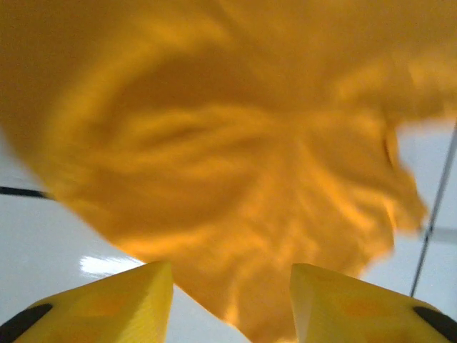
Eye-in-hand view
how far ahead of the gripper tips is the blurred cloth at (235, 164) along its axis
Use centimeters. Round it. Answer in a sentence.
The fingertips would come level with the blurred cloth after a forward move of 7 centimeters.
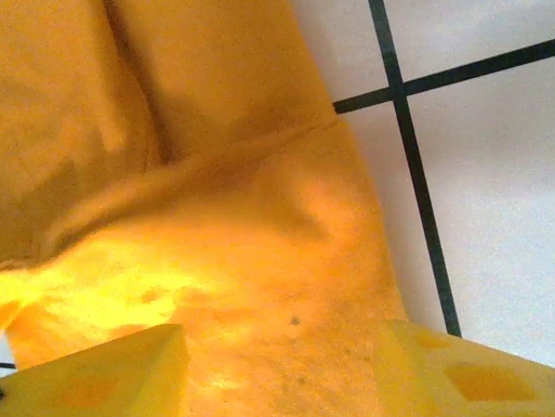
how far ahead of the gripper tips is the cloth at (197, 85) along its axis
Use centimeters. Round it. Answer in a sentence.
The fingertips would come level with the cloth at (197, 85) after a forward move of 7 centimeters.
